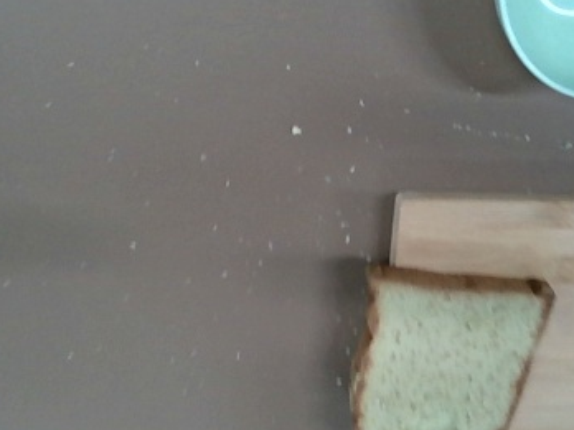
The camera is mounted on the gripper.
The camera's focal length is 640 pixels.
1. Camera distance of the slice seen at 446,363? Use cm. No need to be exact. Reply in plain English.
The slice seen at 446,363 is at a depth of 39 centimetres.
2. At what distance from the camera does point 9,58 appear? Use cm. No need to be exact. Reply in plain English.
Looking through the camera, point 9,58 is about 36 centimetres away.
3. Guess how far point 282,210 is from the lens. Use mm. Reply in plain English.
The distance from the camera to point 282,210 is 387 millimetres.
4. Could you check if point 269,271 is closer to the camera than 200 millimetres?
No.
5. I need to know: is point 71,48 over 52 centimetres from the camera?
No.
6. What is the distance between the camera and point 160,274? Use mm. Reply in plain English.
The camera sees point 160,274 at a depth of 403 millimetres.
